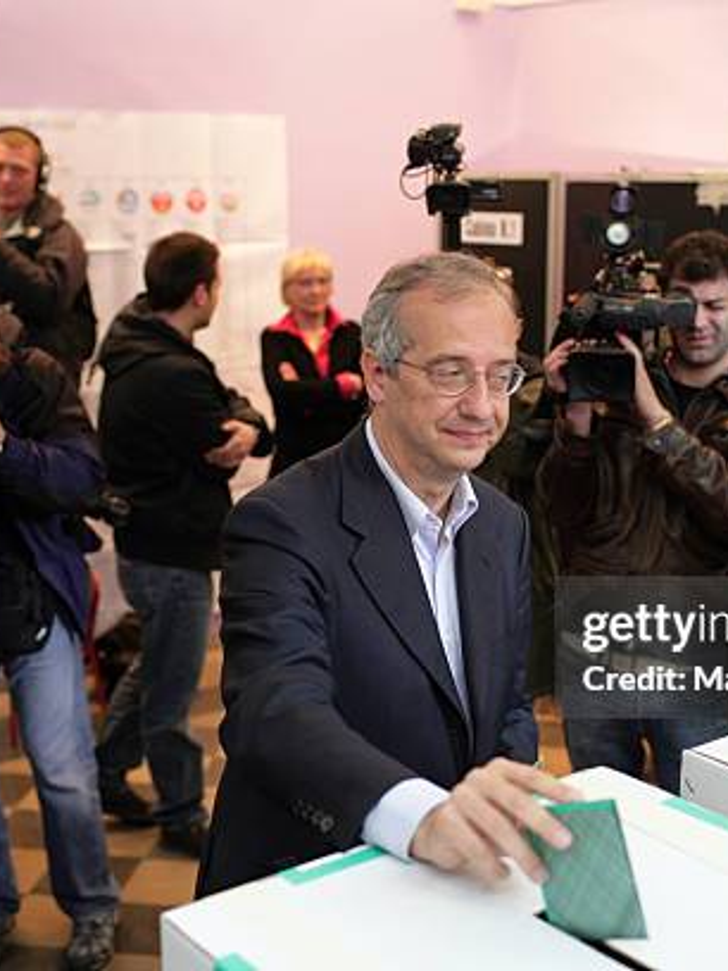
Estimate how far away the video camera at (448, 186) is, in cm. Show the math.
Edge pixels: (406, 152), (464, 244)
Physical size ≈ 22.8 cm
Size in the image = √((464 − 406)² + (244 − 152)²) = 109 px
Focal length ≈ 1340 px
Depth = focal length × physical size ÷ size in the image = 1340 × 22.8 ÷ 109 = 280.3 cm
